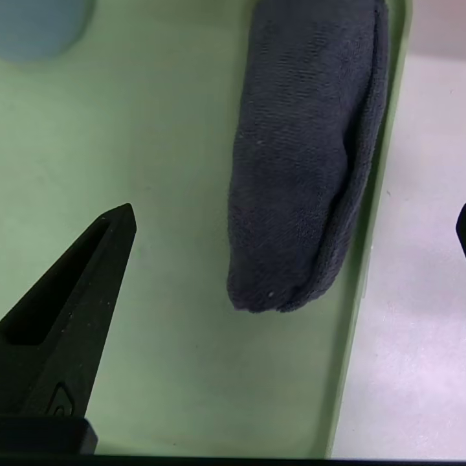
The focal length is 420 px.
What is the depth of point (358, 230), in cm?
20.1
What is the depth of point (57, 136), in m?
0.214
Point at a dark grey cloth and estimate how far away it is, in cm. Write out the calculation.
Position in the image: (314, 99)
Edge pixels: (234, 144), (371, 163)
Size in the image = √((371 - 234)² + (163 - 144)²) = 138 px
Real size ≈ 5.3 cm
Depth = focal length · real size / size in the image = 420 · 5.3 / 138 = 16.1 cm
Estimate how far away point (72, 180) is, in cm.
21.5
